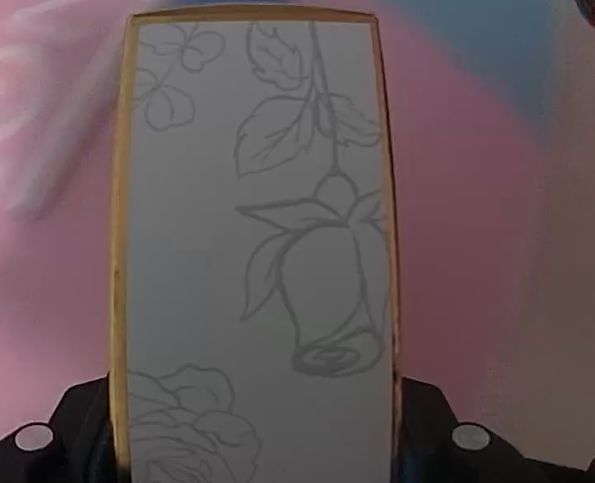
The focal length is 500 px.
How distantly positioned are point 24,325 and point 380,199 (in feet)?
0.495

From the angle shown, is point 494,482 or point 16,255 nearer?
point 494,482

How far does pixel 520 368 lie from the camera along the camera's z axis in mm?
176

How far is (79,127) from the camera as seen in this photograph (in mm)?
191

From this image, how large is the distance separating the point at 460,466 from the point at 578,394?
0.450 ft

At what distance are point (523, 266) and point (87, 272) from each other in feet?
0.550

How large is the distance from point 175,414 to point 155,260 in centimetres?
2.4

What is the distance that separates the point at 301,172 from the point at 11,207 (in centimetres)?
15.3

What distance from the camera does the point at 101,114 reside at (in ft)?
0.632

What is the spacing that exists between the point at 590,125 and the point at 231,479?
21.9 centimetres

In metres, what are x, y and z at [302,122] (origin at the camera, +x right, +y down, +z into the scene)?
(0.001, -0.019, 0.081)

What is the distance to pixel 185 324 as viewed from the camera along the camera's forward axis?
7.5 centimetres

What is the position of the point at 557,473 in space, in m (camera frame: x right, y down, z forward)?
(0.046, 0.040, 0.073)

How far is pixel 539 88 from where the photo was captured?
0.208 metres

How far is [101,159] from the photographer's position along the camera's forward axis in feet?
0.615

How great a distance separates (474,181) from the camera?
0.634ft

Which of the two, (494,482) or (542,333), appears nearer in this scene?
(494,482)

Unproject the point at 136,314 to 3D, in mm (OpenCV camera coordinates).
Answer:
(-25, 12, 75)

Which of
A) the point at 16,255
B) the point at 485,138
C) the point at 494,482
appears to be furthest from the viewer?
the point at 485,138

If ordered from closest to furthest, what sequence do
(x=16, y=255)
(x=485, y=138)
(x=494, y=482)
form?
(x=494, y=482) → (x=16, y=255) → (x=485, y=138)

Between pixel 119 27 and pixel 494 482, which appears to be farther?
pixel 119 27

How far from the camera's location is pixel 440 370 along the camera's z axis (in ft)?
0.570

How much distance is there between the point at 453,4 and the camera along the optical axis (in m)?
0.217
